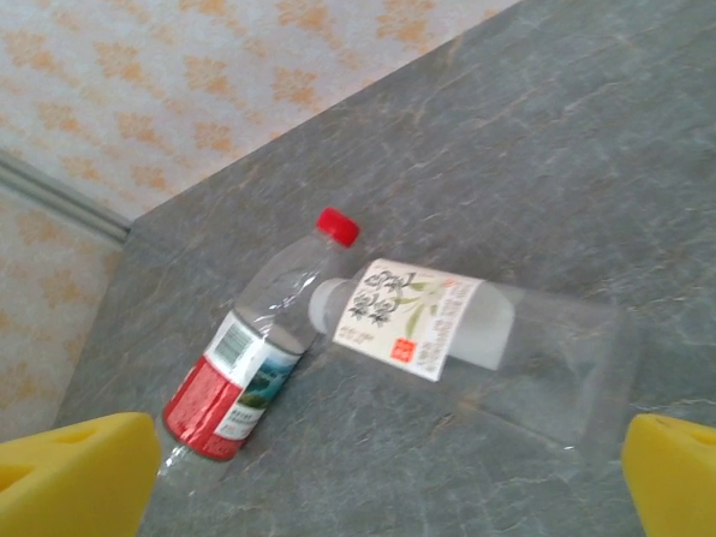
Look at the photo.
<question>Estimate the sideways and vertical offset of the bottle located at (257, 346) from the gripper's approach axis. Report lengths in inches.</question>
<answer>Left 3.5 inches, down 4.7 inches</answer>
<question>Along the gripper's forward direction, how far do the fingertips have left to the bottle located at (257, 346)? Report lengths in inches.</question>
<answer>Roughly 7.4 inches</answer>
